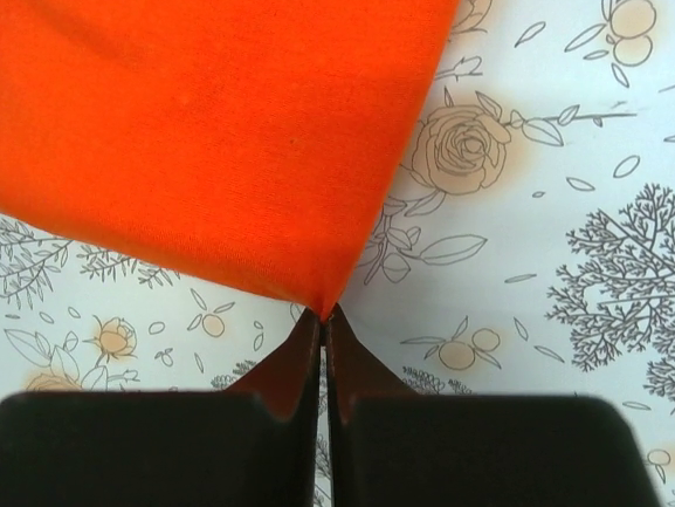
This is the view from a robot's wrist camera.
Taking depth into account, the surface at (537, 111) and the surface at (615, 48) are 2.3 centimeters apart.
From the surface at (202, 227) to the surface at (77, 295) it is 7.6 centimeters.
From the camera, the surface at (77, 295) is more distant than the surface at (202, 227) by 3.5 centimeters.
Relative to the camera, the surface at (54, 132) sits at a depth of 15.2 centimeters.
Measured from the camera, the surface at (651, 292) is 13.4 centimeters away.
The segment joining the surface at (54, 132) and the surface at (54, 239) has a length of 4.8 centimeters.
